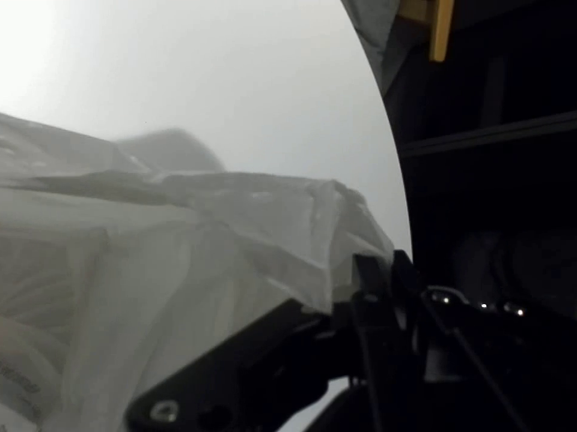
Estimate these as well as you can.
What distance is the spot at [279, 41] from the camera at?
1: 88.0 centimetres
2: 48.8 centimetres
2: 48.8 centimetres

Along the viewing direction, how far away is the spot at [419, 67]?
1: 148.2 centimetres
2: 94.6 centimetres
1: 148.2 centimetres

Please compare the spot at [354, 171] and the spot at [375, 367] and say which is nearer to the camera.
1: the spot at [354, 171]
2: the spot at [375, 367]
2: the spot at [375, 367]

Report the point-to-point distance between the spot at [279, 41] and the spot at [80, 62].
1: 14.5 centimetres
2: 33.2 centimetres
3: 22.0 centimetres
4: 9.6 centimetres
3: 22.0 centimetres

